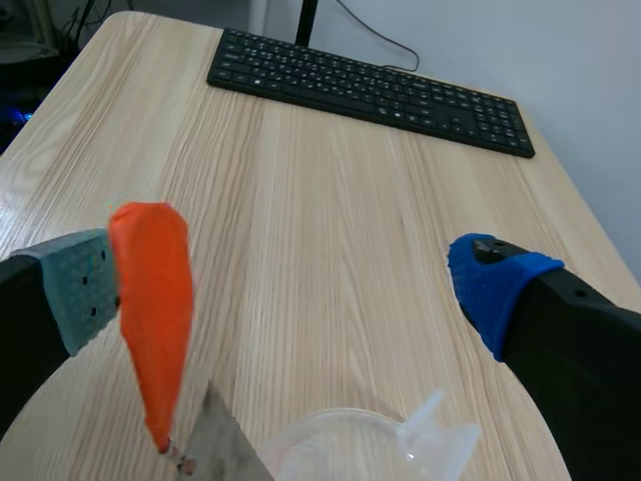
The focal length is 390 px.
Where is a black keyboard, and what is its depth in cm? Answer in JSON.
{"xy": [371, 89], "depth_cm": 49.2}
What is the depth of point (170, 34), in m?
0.489
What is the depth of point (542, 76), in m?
0.573
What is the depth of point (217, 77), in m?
0.433
